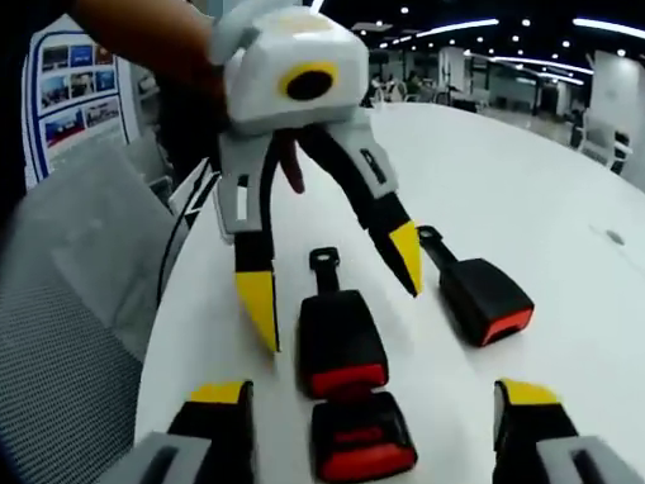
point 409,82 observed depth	454.0 centimeters
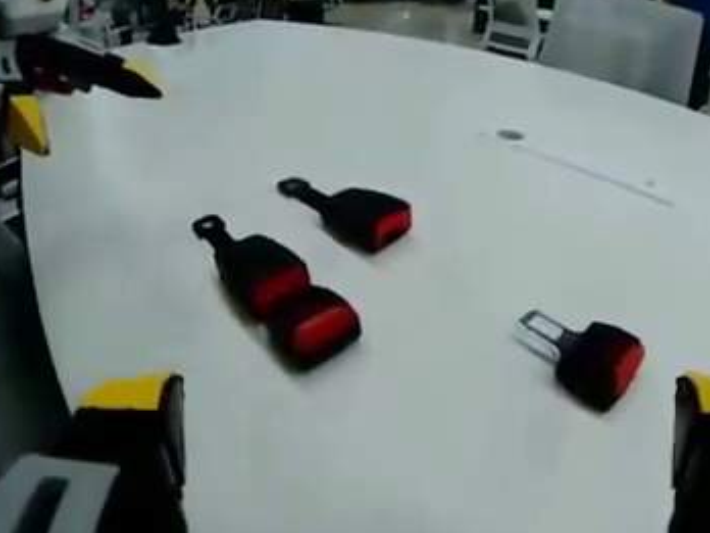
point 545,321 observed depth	27.1 centimeters
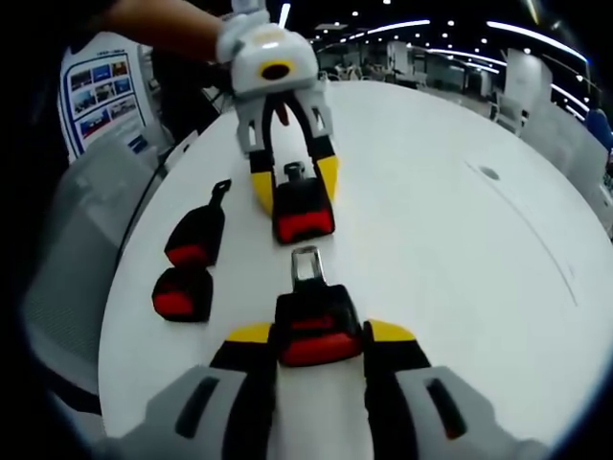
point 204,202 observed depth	24.8 centimeters
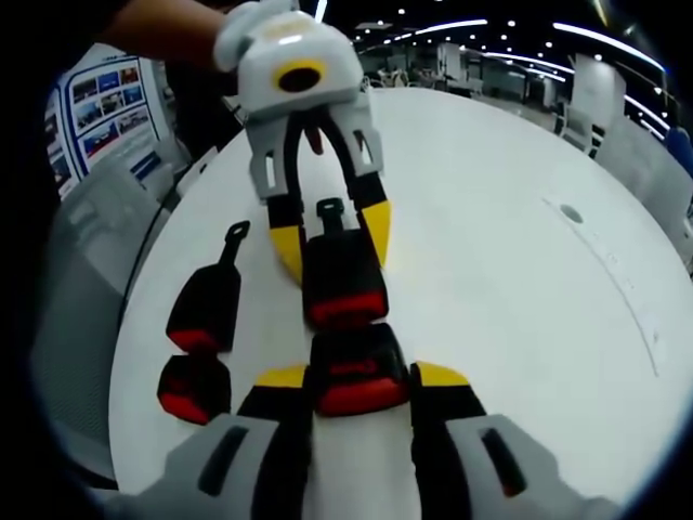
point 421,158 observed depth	31.0 centimeters
